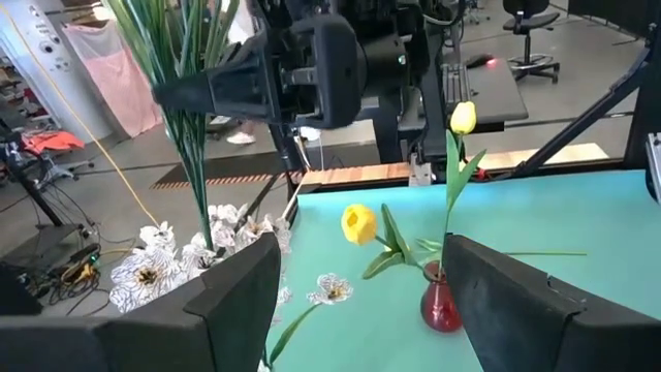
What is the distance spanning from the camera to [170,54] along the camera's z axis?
0.211 meters

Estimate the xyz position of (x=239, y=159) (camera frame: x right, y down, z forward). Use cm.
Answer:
(-97.8, -30.5, 347.1)

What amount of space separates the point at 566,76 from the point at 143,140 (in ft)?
17.677

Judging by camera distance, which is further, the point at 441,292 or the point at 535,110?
the point at 535,110

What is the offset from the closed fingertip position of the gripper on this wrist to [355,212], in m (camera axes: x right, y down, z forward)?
(0.009, 0.001, 0.183)

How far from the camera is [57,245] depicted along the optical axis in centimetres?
265.9

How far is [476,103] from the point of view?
3.352 feet

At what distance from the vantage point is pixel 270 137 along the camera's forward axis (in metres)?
3.782

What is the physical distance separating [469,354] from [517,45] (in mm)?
4122

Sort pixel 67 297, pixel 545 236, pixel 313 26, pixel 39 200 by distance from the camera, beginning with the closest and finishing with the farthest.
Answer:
pixel 313 26
pixel 545 236
pixel 67 297
pixel 39 200

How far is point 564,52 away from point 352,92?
16.152 feet

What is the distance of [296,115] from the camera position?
21.7cm

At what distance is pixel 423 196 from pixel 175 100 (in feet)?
2.072

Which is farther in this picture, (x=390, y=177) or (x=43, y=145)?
(x=43, y=145)

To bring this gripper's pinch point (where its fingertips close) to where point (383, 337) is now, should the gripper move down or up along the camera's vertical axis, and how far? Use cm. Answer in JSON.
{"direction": "down", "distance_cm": 20.7}

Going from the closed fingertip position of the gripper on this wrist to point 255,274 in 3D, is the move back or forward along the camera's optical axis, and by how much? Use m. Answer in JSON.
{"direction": "back", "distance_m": 0.028}

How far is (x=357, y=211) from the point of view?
0.292m

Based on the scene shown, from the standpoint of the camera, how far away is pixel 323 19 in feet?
0.552

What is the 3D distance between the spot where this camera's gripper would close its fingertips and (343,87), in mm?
102

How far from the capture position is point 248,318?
7.7 cm

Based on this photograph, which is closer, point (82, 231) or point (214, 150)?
point (82, 231)

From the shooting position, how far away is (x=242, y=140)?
3907 mm

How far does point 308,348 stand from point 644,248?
0.557 meters

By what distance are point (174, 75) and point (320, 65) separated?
0.105 m

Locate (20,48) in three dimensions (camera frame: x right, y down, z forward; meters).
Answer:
(-3.892, -1.752, 4.125)

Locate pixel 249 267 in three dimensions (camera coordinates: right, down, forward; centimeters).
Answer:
(-2.0, 1.9, 7.9)

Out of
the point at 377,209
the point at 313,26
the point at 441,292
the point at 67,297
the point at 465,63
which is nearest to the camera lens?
the point at 313,26
